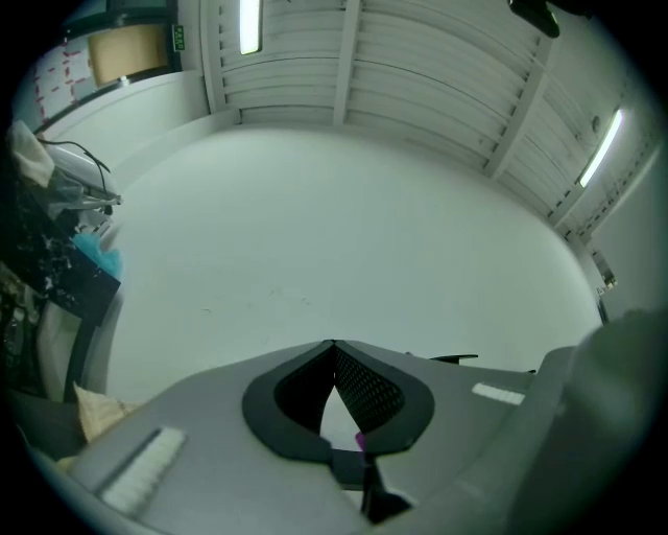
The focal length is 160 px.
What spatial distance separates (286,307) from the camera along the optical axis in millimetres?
309

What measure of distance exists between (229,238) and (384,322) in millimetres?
456

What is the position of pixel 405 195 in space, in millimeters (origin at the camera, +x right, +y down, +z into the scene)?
(307, -300, 616)

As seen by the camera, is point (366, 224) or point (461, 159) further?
point (461, 159)

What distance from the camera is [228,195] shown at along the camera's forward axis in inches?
20.10

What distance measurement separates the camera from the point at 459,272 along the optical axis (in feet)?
1.334

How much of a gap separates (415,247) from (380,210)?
0.598 feet

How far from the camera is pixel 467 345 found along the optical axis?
28.6 centimetres

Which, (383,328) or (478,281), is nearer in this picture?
(383,328)

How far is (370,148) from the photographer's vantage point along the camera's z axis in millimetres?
962

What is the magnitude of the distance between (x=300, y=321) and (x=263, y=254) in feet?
0.637

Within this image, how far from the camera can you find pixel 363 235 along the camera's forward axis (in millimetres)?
446

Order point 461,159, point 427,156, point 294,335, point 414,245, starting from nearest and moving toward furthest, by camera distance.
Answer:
point 294,335
point 414,245
point 427,156
point 461,159

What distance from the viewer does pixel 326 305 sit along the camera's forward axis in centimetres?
32.1

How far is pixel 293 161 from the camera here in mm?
716

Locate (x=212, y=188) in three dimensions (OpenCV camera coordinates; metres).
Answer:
(-0.525, -0.330, 0.539)

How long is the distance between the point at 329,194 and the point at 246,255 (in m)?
0.360

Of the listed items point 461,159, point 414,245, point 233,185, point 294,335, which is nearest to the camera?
point 294,335

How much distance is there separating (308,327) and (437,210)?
2.222 ft

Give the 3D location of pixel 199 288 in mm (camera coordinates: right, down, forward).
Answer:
(-319, 57, 305)

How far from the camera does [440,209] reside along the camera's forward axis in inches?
23.53

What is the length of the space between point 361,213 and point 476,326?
474 millimetres

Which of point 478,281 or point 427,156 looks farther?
point 427,156
